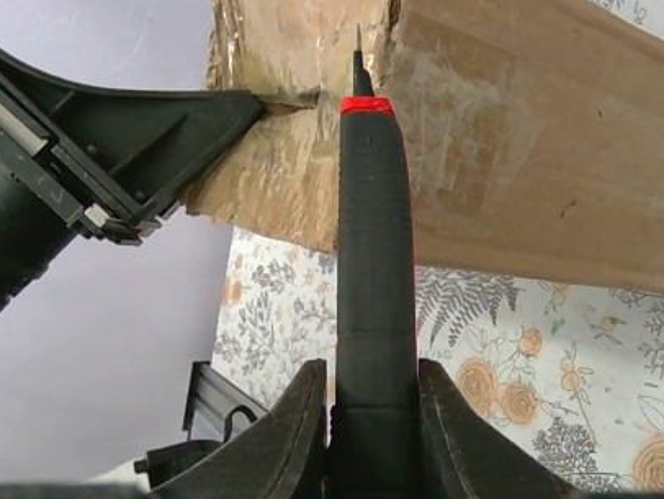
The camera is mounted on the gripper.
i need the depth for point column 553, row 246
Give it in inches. 9.4
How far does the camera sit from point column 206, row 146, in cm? 31.4
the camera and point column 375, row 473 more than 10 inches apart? no
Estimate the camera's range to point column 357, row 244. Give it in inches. 5.4
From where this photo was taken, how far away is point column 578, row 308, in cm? 37.1
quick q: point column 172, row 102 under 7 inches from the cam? no
